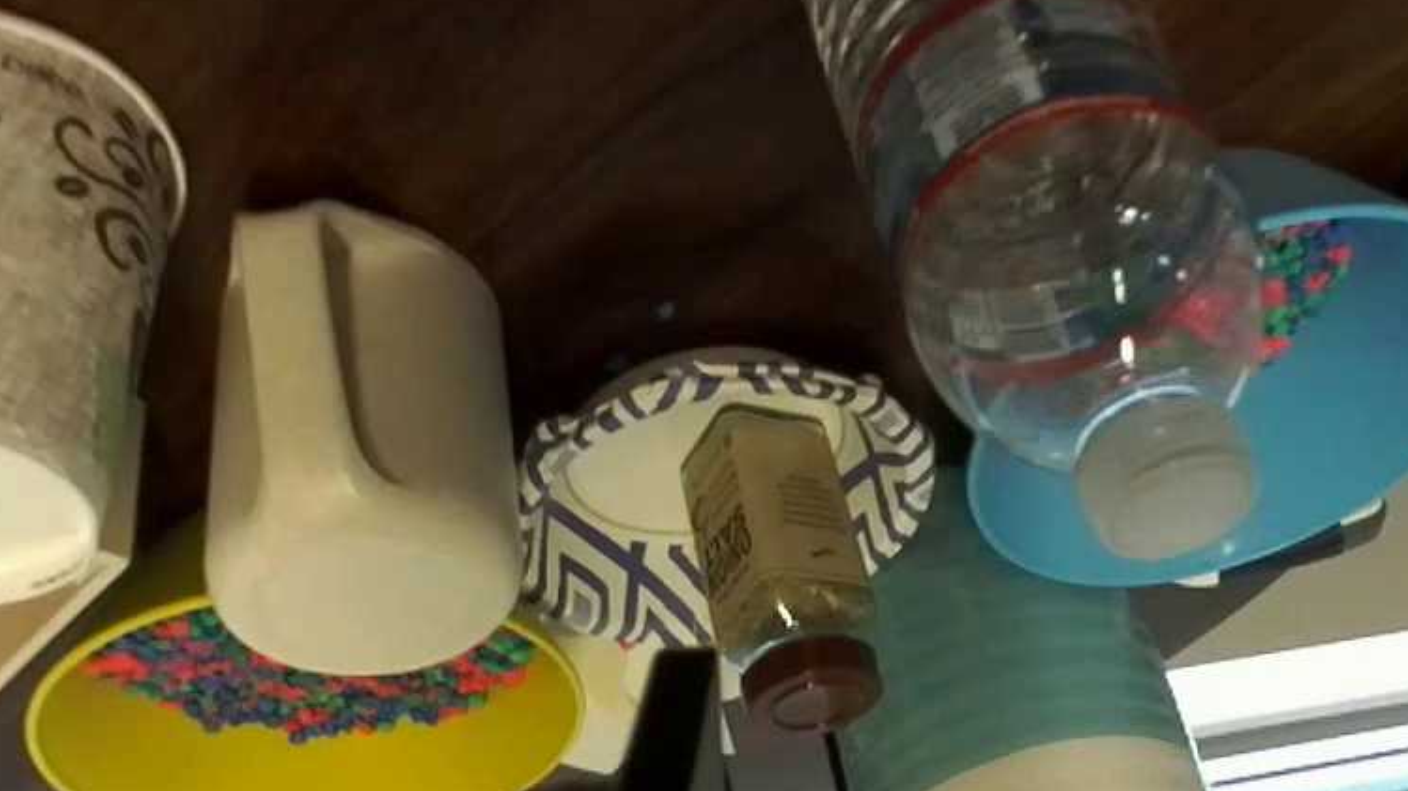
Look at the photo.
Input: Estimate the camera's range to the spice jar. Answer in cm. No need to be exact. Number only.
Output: 41
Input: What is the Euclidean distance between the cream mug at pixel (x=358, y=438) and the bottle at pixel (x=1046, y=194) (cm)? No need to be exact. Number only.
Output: 19
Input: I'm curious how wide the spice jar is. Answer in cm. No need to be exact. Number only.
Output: 5
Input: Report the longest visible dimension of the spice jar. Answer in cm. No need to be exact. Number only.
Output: 10
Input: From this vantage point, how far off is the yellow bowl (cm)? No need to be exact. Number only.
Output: 53
